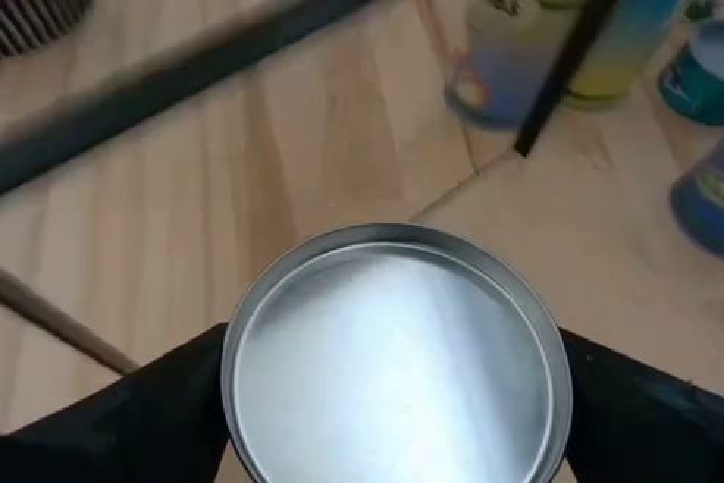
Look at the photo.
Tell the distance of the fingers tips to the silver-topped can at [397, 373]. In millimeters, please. About 17mm.
